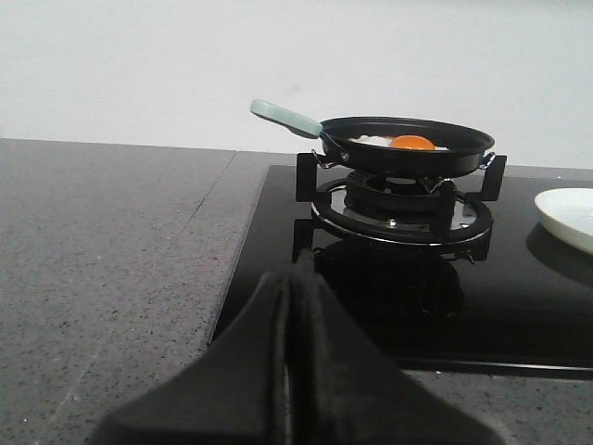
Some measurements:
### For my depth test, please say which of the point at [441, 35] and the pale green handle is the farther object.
the point at [441, 35]

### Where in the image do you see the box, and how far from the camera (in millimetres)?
no box visible

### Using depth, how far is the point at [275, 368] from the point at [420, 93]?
679 mm

